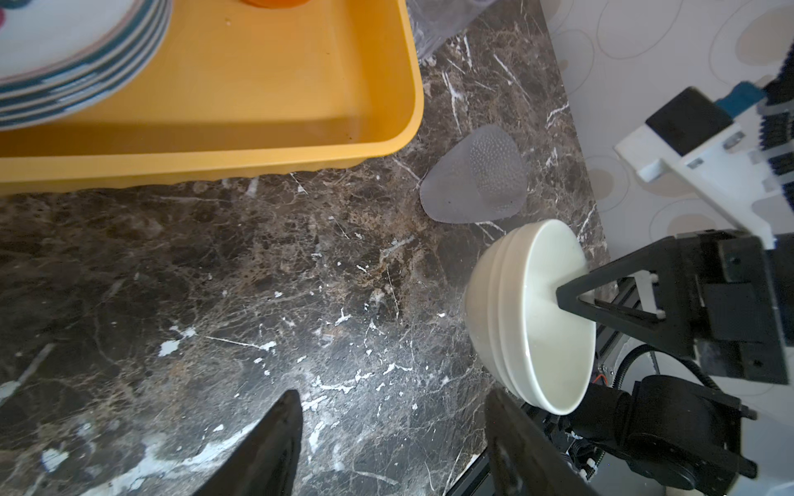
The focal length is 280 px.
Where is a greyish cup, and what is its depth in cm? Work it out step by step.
Position in the image: (472, 180)
Opposite edges: (454, 145), (492, 221)
Apparent span = √((492 − 454)² + (221 − 145)²) = 85 px
Real span ≈ 6.7 cm
Distance = focal length × real span ÷ apparent span = 280 × 6.7 ÷ 85 = 22.1 cm
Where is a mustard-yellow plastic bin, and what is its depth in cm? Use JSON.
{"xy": [257, 86], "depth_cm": 21.2}
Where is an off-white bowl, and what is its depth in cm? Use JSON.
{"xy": [536, 327], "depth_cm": 22.5}
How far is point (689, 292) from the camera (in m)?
0.16
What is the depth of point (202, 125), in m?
0.19
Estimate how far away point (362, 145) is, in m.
0.17
